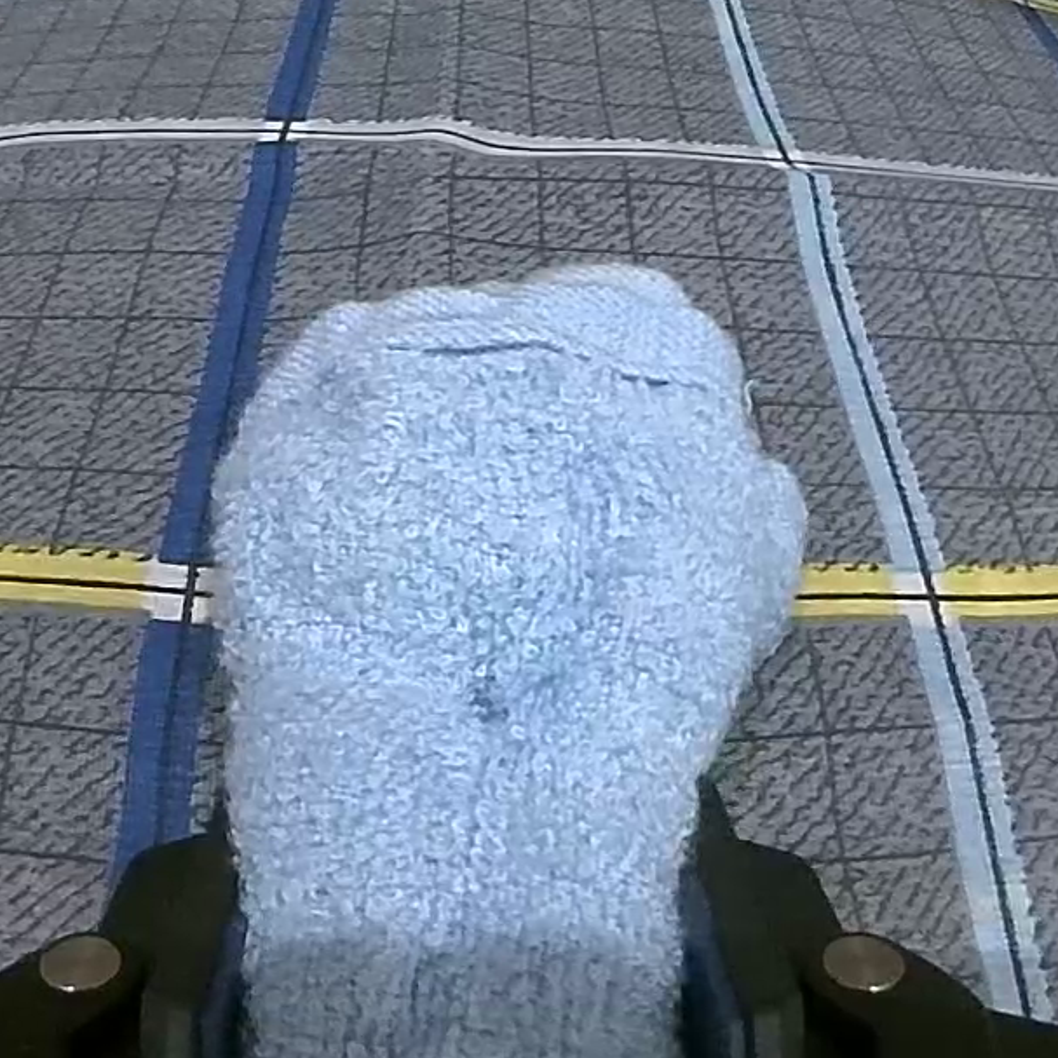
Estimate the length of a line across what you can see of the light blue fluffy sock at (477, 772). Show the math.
Physical size ~ 4.4 cm
Opposite edges: (225, 737), (696, 803)
Size in the image = sqrt((696 - 225)**2 + (803 - 737)**2) = 476 px
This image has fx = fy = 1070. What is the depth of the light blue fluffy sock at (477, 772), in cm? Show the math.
Distance from the camera = focal length * physical size / size in the image = 1070 * 4.4 / 476 = 9.9 cm
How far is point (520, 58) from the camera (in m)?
0.23
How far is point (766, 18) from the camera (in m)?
0.25
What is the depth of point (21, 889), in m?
0.11
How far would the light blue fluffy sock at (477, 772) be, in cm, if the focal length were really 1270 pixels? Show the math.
Distance from the camera = focal length * physical size / size in the image = 1270 * 4.4 / 476 = 11.7 cm
